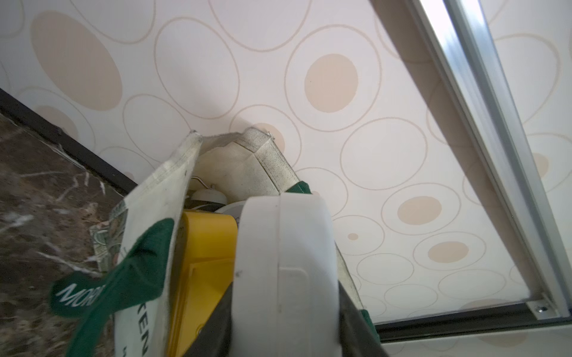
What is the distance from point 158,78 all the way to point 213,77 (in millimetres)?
72

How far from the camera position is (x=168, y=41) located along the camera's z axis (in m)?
0.222

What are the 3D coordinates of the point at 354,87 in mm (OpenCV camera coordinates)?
(77, -92, 220)

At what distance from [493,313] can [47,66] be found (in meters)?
0.827

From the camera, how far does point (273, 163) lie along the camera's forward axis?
0.839 ft

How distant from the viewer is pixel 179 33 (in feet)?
0.706

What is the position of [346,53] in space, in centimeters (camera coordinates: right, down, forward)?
(6.3, -11.7, 20.3)

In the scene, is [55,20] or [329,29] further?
[55,20]

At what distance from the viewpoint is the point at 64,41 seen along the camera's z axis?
0.236m

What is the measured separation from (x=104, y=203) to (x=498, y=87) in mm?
468

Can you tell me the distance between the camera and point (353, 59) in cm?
20.5

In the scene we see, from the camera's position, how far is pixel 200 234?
144 millimetres

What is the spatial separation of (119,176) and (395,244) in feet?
1.571

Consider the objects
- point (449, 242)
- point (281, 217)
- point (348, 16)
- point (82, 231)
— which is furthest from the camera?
point (449, 242)

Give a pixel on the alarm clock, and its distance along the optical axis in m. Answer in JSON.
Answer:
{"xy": [284, 247], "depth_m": 0.075}

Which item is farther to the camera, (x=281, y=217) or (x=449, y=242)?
(x=449, y=242)

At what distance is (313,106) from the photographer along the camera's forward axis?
23.9 cm

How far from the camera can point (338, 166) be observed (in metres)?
0.281
